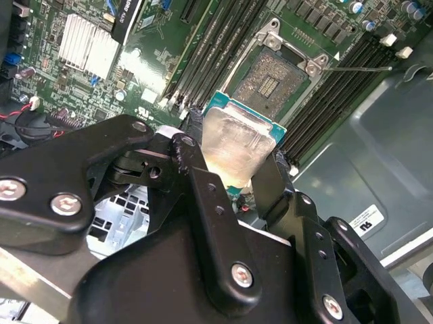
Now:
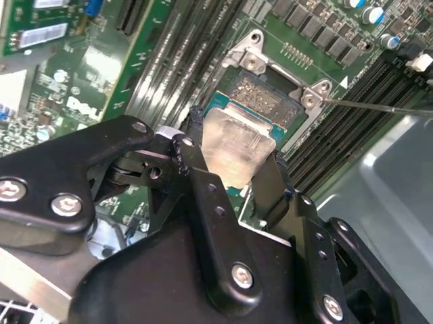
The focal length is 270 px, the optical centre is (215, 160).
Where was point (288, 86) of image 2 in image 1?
[296, 58]
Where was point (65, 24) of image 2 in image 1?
[154, 15]
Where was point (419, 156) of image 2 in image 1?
[390, 108]
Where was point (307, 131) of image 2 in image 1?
[310, 94]
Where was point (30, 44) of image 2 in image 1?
[141, 27]
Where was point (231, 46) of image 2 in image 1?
[257, 30]
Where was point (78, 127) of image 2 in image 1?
[144, 91]
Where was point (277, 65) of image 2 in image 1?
[289, 43]
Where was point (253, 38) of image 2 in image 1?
[272, 24]
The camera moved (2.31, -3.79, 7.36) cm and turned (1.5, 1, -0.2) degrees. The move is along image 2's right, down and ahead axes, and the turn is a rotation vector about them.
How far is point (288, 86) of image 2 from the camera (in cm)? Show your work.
Same point in image 1: (296, 58)
Lens distortion: small
Without the rotation = (296, 58) rotated by (-1.5, -1, 0.2) degrees = (290, 67)
Parallax in y = 67 − 86 = -19 px
Pixels from centre = 67 − 160 = -93 px
Depth = (focal length × move down − pixels from centre × move ahead) ÷ parallax = (270 × (-3.79) − (-93) × 7.36) ÷ (-19) = (-1023.3 − (-684.48)) ÷ (-19) = -338.82 ÷ (-19) = 17.8 cm
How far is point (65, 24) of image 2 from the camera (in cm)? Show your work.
Same point in image 1: (154, 15)
Lens distortion: small
Without the rotation = (154, 15) rotated by (-1.5, -1, 0.2) degrees = (150, 23)
Parallax in x = 150 − 65 = 85 px
Pixels from centre = 150 − 215 = -65 px
Depth = (focal length × move right − pixels from centre × move ahead) ÷ parallax = (270 × 2.31 − (-65) × 7.36) ÷ 85 = (623.7 − (-478.4)) ÷ 85 = 1102.1 ÷ 85 = 13.0 cm
